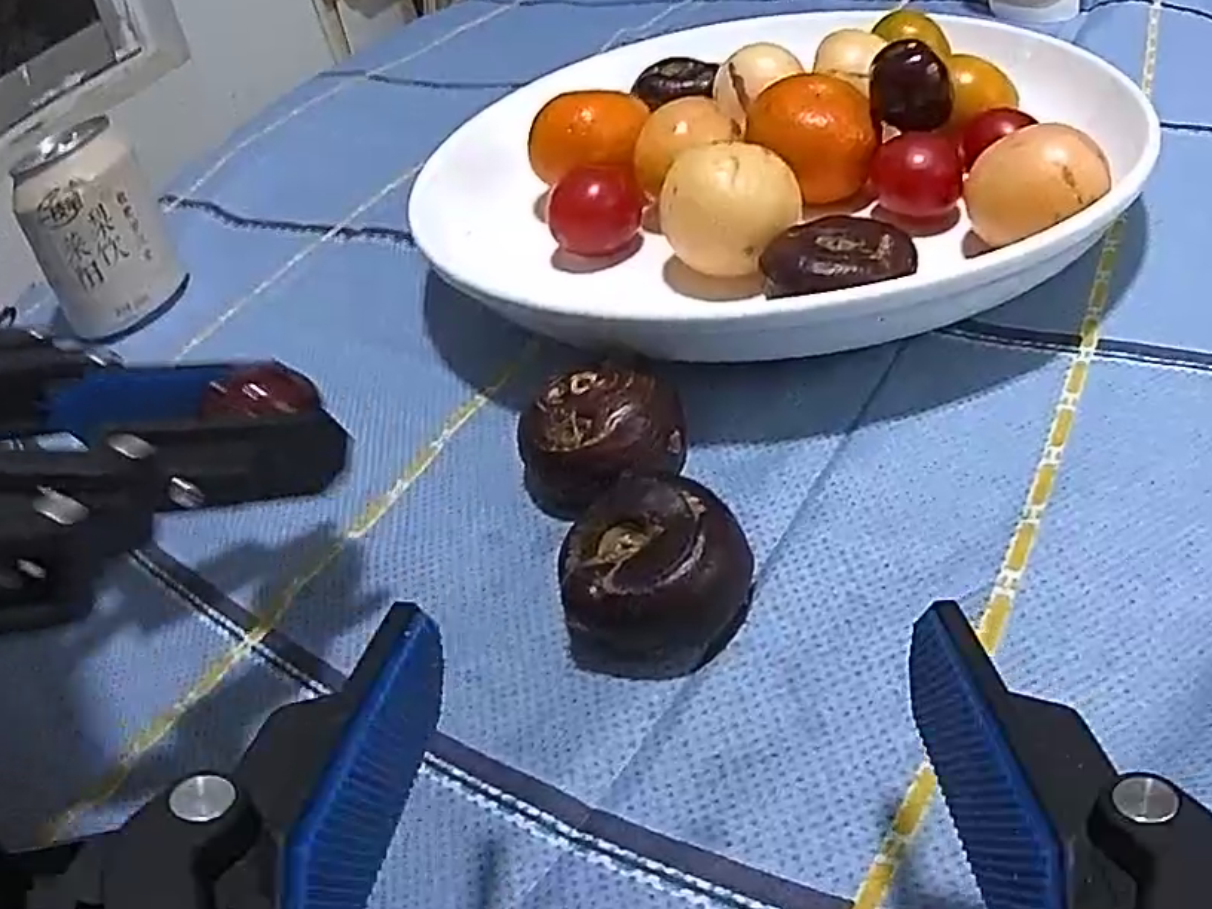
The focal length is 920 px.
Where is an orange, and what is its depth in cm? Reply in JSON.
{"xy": [810, 121], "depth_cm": 28.0}
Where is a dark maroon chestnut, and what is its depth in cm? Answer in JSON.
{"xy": [603, 422], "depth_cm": 21.2}
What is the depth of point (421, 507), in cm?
23.3
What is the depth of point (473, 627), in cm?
19.9
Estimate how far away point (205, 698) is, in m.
0.191
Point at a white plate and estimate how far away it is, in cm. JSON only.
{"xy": [471, 214], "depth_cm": 31.8}
